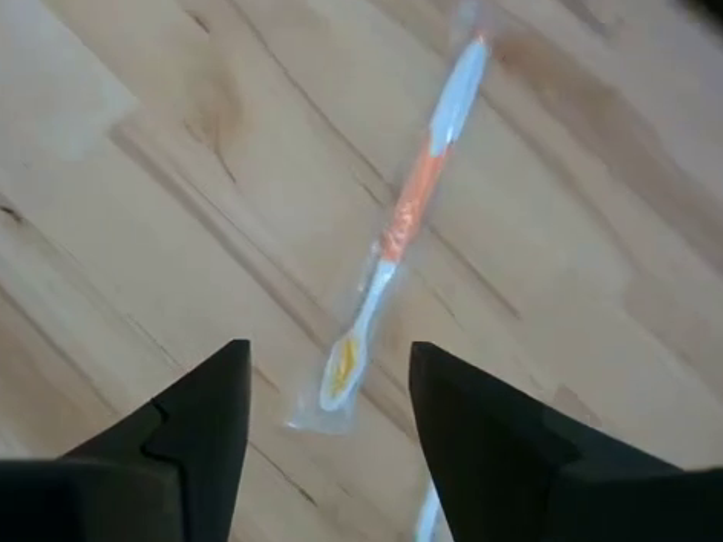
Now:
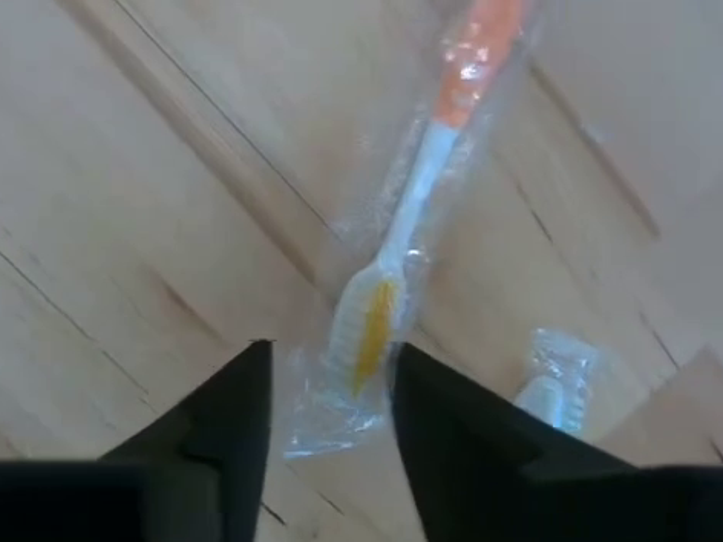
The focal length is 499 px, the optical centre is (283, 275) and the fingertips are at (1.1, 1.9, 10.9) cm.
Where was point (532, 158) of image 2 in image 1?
[438, 275]
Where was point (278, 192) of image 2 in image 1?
[293, 293]
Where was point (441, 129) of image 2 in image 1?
[386, 261]
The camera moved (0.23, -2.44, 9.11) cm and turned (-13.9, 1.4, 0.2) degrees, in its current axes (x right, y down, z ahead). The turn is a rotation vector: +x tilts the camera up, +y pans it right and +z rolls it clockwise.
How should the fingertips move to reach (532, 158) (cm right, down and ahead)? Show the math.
Same point in image 1: (438, 275)
Lens distortion: small
With the camera's turn undone = (438, 275) rotated by (13.9, -1.4, -0.2) degrees = (429, 151)
Shift in x = 429 - 532 = -103 px
Pixels from centre = 429 - 283 = 146 px
Depth = (focal length * move right - pixels from centre * move ahead) / shift = (499 * 0.23 - 146 * 9.11) / (-103) = (114.77 - 1330.06) / (-103) = -1215.29 / (-103) = 11.8 cm
Right of the camera = (x - centre x) * depth / focal length = (532 - 283) * 11.8 / 499 = 5.9 cm
Down from the camera = (y - centre y) * depth / focal length = (158 - 275) * 11.8 / 499 = -2.8 cm
Offset = (right, down, depth) - fingertips = (5.9, -2.8, 11.8) - (1.1, 1.9, 10.9) = (4.8, -4.7, 0.9) cm
Would closing now pinch that exact spot? no
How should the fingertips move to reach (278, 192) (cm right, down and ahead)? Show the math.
Same point in image 1: (293, 293)
Lens distortion: small
With the camera's turn undone = (293, 293) rotated by (13.9, -1.4, -0.2) degrees = (281, 170)
Shift in y = 170 - 192 = -22 px
Pixels from centre = 170 - 275 = -105 px
Depth = (focal length * move down - pixels from centre * move ahead) / shift = (499 * (-2.44) - (-105) * 9.11) / (-22) = (-1217.56 - (-956.55)) / (-22) = -261.01 / (-22) = 11.9 cm
Right of the camera = (x - centre x) * depth / focal length = (278 - 283) * 11.9 / 499 = -0.1 cm
Down from the camera = (y - centre y) * depth / focal length = (192 - 275) * 11.9 / 499 = -2.0 cm
Offset = (right, down, depth) - fingertips = (-0.1, -2.0, 11.9) - (1.1, 1.9, 10.9) = (-1.2, -3.9, 1.0) cm
Would closing now pinch that exact spot? no
